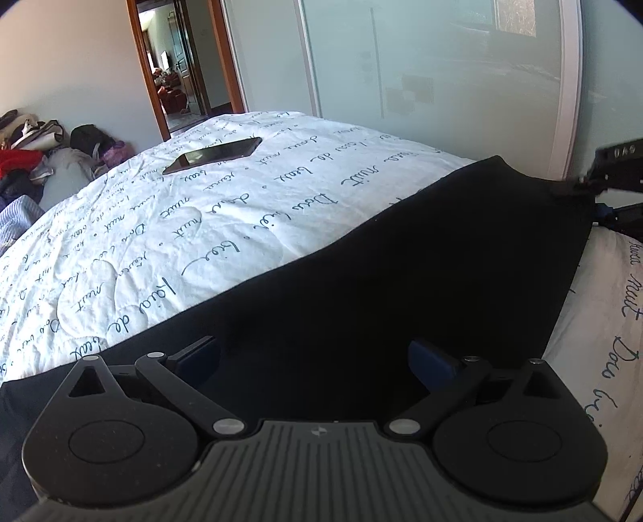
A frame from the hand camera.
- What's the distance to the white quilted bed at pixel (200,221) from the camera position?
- about 274 millimetres
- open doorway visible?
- yes
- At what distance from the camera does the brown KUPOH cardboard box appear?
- I can't tell, because I don't see any brown KUPOH cardboard box.
